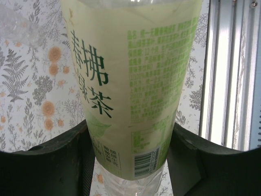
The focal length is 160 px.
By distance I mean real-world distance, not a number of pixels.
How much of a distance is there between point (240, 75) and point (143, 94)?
33.6 centimetres

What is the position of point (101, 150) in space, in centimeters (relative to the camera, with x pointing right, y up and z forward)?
(-1.6, -3.0, 9.2)

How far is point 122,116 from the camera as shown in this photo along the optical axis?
0.066 m

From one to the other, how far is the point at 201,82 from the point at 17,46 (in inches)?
19.85

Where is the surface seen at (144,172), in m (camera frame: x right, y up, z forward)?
(0.010, -0.046, 0.098)

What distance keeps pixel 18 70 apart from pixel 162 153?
509 mm

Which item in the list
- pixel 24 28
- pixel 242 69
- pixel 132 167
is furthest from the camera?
pixel 24 28

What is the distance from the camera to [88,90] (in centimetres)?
6.4

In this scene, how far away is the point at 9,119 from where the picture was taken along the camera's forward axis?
0.463m

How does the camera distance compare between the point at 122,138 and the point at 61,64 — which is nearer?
the point at 122,138

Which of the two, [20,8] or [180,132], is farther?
[20,8]

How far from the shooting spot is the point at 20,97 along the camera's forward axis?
0.453m

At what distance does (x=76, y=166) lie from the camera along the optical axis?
0.091m

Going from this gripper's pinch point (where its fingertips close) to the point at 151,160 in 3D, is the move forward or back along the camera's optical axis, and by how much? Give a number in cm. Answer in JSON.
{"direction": "back", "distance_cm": 5.9}

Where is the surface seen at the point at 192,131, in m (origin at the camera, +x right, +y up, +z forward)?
(0.134, -0.069, 0.336)

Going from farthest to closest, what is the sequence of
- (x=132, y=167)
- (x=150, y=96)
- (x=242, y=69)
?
(x=242, y=69) > (x=132, y=167) > (x=150, y=96)

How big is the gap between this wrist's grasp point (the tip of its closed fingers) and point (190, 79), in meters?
0.236

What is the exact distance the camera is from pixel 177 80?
64mm

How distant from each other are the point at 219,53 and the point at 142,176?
12.53 inches

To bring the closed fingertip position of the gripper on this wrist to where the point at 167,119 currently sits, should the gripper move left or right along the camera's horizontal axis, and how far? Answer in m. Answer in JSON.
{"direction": "right", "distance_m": 0.017}

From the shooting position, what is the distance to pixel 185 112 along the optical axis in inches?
13.36

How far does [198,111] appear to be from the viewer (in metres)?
0.333

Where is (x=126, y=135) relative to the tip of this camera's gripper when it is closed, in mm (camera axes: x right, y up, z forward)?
(-2, 2, -77)

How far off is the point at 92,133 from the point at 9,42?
53.8cm

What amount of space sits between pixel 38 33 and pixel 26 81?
14.1 cm

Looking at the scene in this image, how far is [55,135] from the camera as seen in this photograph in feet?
1.384
